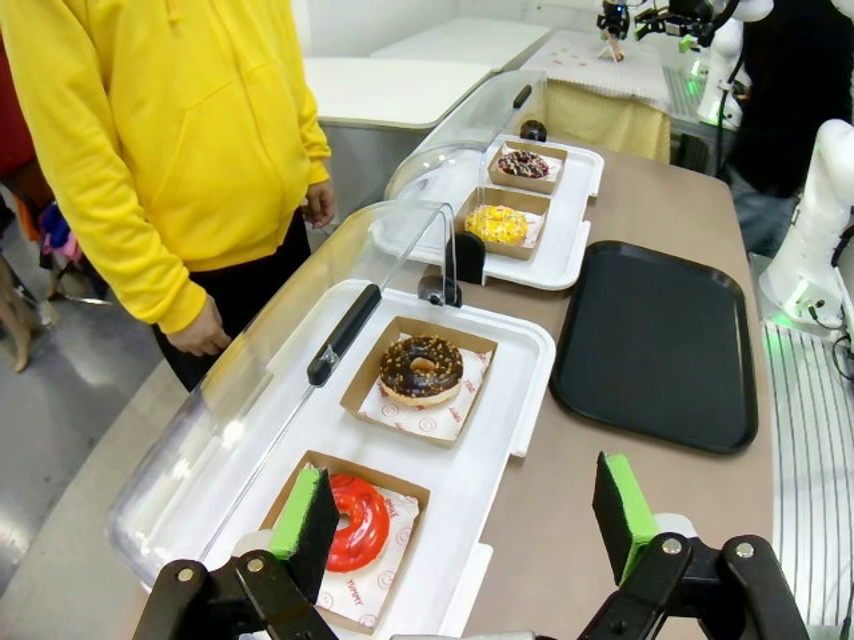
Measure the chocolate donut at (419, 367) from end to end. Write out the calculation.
True size ~ 8.9 cm
Edges: (380, 371), (462, 371)
Apparent size = 462 - 380 = 82 px
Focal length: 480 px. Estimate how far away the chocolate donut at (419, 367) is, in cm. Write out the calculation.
Depth = focal length * true size / apparent size = 480 * 8.9 / 82 = 52.1 cm
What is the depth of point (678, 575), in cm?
8.0
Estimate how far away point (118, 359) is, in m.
1.763
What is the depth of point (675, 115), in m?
1.197
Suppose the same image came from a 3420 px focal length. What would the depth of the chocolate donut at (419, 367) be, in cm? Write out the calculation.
Depth = focal length * true size / apparent size = 3420 * 8.9 / 82 = 371.2 cm
